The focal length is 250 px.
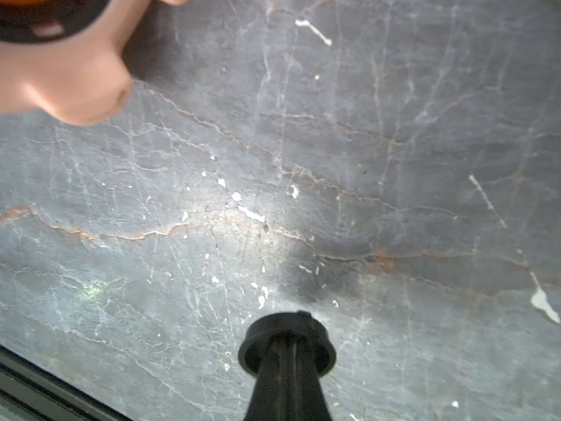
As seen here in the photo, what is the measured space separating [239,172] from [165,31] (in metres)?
0.06

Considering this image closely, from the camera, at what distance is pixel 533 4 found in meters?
0.08

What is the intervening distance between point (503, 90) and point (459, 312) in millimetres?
83

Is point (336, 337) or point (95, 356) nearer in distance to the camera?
point (336, 337)

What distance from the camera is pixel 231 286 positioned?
13.2cm

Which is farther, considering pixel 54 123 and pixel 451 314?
pixel 54 123

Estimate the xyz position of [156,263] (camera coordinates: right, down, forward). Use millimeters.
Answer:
(-68, 27, 140)

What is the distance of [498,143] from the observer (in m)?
0.09

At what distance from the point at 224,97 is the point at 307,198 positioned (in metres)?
0.05

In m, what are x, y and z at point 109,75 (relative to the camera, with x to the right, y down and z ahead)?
(-0.058, -0.043, 0.086)

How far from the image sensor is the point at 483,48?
0.08 metres

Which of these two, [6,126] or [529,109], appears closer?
[529,109]

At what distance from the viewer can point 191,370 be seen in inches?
6.16

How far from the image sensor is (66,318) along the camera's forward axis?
17.1 cm

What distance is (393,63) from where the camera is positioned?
3.50 inches

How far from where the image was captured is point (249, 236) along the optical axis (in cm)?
12.2

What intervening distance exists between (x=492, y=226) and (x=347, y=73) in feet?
0.26
